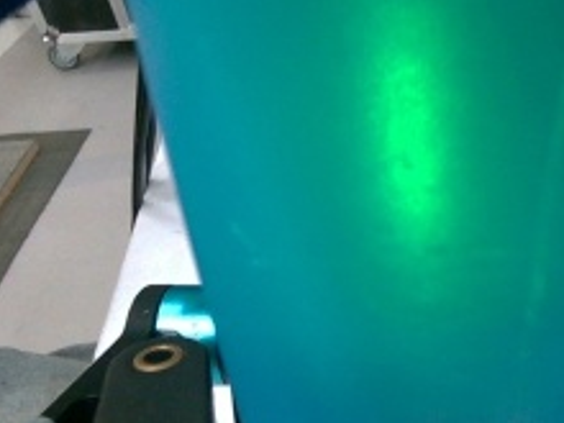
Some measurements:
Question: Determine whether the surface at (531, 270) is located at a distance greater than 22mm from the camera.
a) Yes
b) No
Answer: a

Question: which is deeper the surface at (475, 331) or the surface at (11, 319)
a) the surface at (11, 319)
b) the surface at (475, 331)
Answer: a

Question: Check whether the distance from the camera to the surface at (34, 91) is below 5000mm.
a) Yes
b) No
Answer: a

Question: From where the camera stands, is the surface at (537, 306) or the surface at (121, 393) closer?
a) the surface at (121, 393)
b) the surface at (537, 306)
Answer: b

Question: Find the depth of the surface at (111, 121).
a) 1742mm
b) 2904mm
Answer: a

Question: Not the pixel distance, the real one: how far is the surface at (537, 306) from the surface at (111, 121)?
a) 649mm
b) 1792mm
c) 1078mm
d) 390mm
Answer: b

